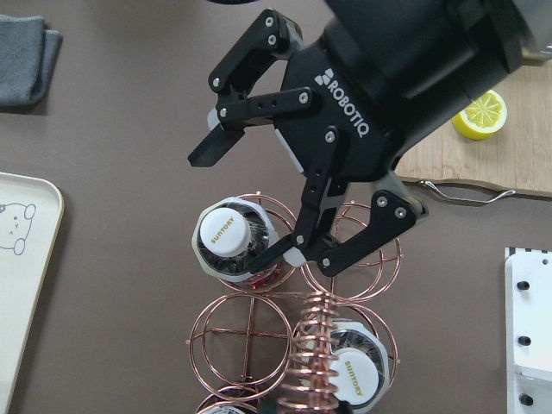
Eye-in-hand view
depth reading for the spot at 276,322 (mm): 446
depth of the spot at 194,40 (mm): 517
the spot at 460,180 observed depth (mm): 481
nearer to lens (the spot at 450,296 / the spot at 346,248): spot at 346,248
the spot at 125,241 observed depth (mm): 459
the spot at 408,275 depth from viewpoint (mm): 463
